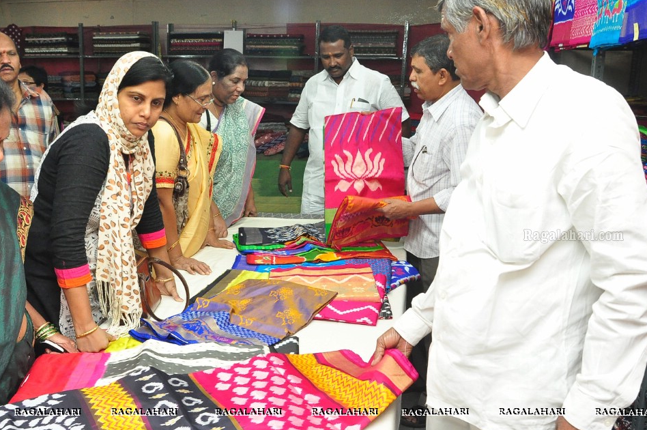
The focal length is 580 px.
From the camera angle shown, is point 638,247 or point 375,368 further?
point 375,368

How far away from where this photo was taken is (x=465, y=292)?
1.32 metres

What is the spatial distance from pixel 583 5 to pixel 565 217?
168 cm

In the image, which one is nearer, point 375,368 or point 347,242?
point 375,368

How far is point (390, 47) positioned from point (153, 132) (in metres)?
4.14

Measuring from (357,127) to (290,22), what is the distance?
160 inches

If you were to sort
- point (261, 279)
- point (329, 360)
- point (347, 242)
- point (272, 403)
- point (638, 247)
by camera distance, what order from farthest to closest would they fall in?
point (347, 242) > point (261, 279) > point (329, 360) > point (272, 403) > point (638, 247)

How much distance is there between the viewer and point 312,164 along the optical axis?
152 inches

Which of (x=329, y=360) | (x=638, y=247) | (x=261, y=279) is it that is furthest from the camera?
(x=261, y=279)

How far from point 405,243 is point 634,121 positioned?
5.87 feet

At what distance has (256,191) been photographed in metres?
5.72

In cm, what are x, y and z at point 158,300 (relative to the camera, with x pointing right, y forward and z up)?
(-63, 218, -33)

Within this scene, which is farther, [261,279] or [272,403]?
[261,279]

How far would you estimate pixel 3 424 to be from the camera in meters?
1.15

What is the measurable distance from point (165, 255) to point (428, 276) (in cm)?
126

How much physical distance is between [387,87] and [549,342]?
2.83m

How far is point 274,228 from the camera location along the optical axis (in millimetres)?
3179

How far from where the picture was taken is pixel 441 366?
4.56 ft

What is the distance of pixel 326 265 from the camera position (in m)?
2.65

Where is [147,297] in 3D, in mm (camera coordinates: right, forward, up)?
(-652, 2102, -304)

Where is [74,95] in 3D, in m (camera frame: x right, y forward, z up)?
(-2.97, 6.72, 1.43)

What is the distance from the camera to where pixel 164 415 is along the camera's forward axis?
1.27 metres

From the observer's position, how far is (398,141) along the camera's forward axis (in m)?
2.85
